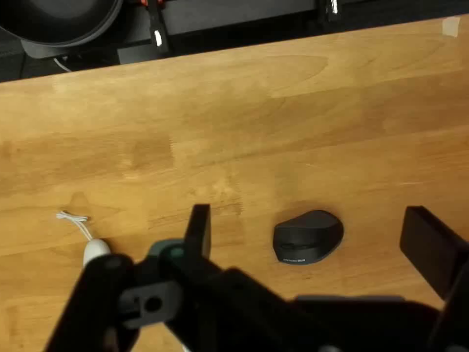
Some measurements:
[request] Teleop here, how wide is the mouse so I can set the jaws in centimetres? Roughly is fine.
[reply] 7 cm.
[request] Could you estimate how far the lettering is from the camera in centimetres? Roughly is fine.
[reply] 50 cm.
